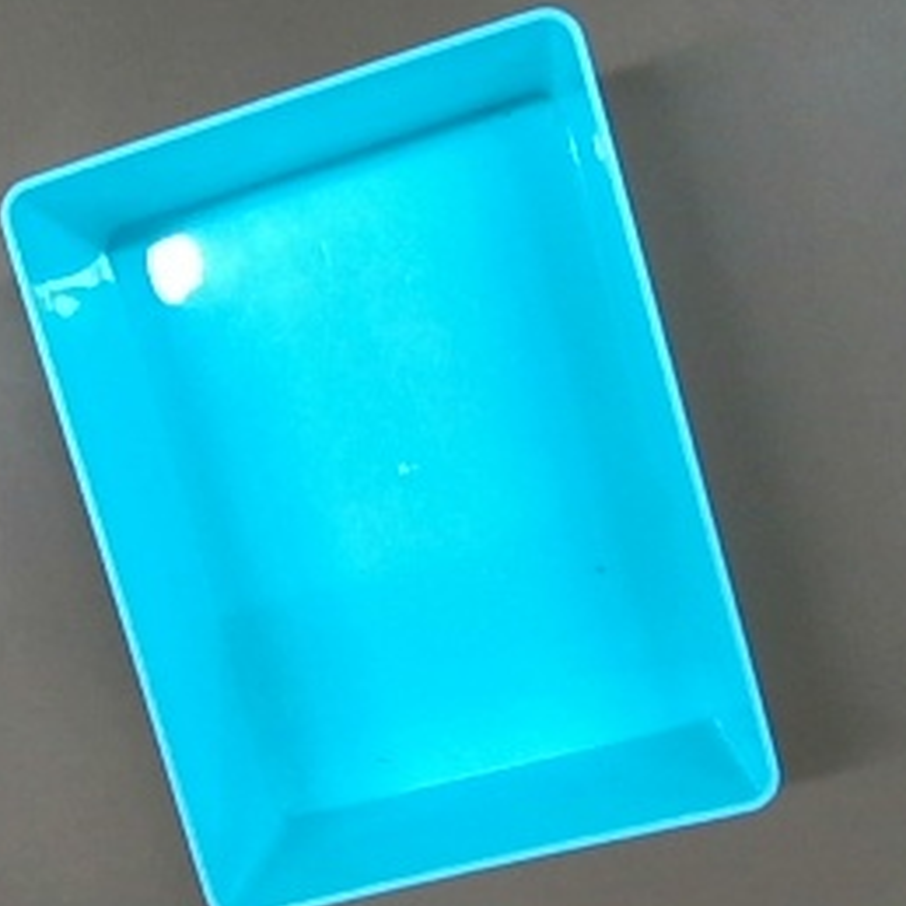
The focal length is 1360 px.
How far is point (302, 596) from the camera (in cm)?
63.7
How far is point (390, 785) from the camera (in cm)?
64.4
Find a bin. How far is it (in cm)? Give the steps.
Position in the image: (134, 522)
Endpoints: (283, 97), (502, 863)
Size in pixels = sqrt((502 - 283)^2 + (863 - 97)^2) = 797 px
Real size: about 32.2 cm
Distance = focal length * real size / size in pixels = 1360 * 32.2 / 797 = 54.9 cm
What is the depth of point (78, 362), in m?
0.572
